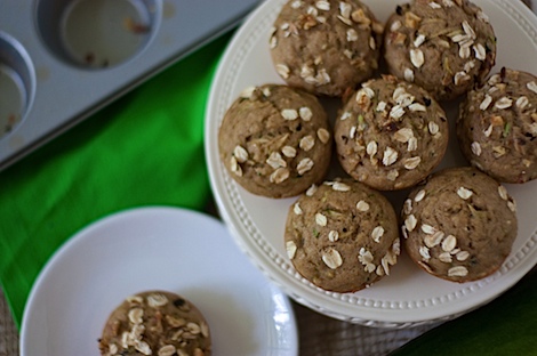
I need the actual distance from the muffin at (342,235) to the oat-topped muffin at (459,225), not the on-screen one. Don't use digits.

Three inches.

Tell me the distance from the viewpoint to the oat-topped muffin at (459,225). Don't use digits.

Twenty-two inches.

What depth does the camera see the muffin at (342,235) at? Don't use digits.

Twenty-two inches.

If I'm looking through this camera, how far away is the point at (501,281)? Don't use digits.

Twenty-three inches.

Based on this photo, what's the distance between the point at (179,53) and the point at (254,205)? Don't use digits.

Six inches.

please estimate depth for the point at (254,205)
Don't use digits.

Twenty-four inches.

